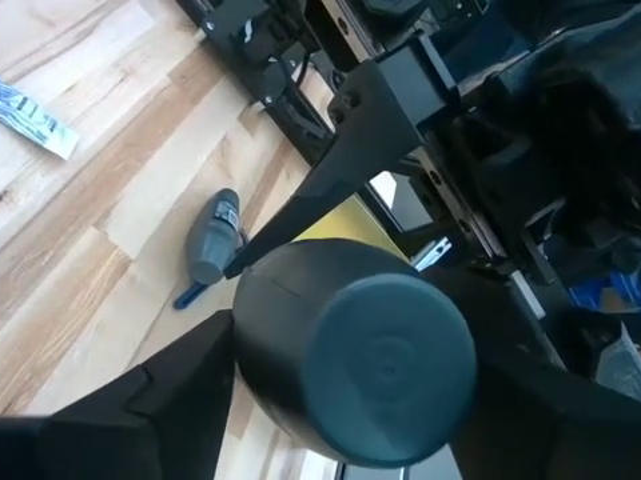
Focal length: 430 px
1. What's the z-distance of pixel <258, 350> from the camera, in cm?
8.2
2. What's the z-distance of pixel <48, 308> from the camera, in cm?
29.4
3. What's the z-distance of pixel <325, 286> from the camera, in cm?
7.5
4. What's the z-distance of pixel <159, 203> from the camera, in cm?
39.7
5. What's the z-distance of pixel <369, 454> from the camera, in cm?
7.1
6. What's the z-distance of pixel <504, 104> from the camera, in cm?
13.5
